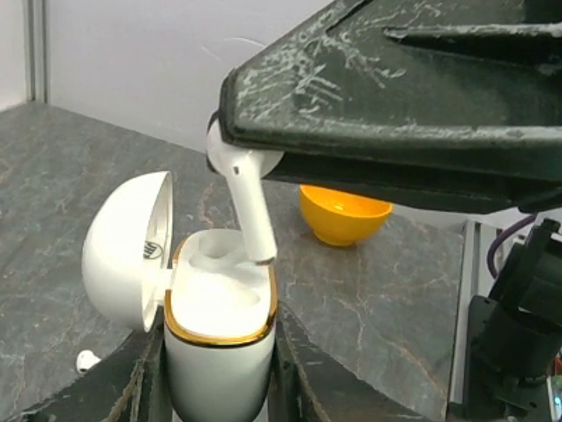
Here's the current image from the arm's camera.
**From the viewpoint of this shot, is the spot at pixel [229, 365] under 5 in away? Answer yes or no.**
yes

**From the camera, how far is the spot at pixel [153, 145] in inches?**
about 32.5 in

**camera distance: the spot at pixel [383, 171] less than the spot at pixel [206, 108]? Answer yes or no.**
yes

